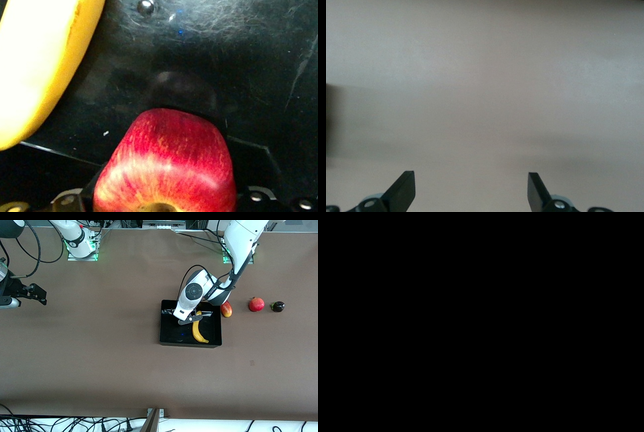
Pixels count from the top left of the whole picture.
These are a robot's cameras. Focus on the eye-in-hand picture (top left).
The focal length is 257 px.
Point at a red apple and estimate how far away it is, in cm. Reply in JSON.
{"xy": [165, 168], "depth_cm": 10.0}
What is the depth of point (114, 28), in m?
0.145
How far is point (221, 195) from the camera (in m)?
0.103
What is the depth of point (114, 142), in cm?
16.7
